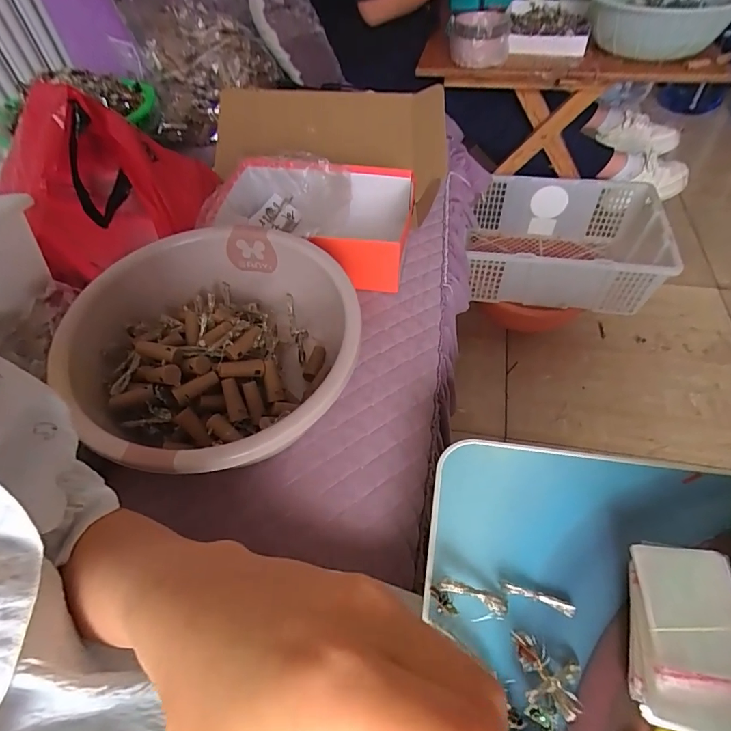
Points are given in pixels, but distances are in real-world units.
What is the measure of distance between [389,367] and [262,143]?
688 mm

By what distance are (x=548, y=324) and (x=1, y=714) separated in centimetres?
113.1

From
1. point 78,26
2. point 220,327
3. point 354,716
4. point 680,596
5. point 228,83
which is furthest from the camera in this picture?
point 78,26

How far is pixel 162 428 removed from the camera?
51.2cm

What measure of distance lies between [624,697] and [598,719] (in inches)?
1.00

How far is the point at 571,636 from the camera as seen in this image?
35.4 centimetres

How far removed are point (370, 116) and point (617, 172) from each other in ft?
2.38

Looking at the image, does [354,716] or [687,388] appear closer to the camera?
[354,716]

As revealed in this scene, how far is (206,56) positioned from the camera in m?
0.88

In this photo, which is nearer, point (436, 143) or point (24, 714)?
point (24, 714)

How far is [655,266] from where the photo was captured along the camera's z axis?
2.914 feet

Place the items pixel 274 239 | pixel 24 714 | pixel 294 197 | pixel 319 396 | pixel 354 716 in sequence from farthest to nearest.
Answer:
pixel 294 197
pixel 274 239
pixel 319 396
pixel 24 714
pixel 354 716

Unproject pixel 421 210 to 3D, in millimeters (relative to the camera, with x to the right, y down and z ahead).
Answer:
(99, -273, 778)

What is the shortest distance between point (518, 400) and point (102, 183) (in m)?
0.99

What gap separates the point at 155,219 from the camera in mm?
688

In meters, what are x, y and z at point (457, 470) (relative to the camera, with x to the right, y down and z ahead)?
(0.094, 0.107, 0.453)

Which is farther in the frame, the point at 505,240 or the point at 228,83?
the point at 505,240

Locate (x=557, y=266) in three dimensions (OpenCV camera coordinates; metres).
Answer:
(0.411, -0.212, 0.948)

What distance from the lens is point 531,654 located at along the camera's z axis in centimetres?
33.0

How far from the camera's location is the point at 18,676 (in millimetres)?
187

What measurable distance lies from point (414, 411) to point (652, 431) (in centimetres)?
72.5

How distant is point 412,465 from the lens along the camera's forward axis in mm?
566

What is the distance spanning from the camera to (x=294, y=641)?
0.383 ft
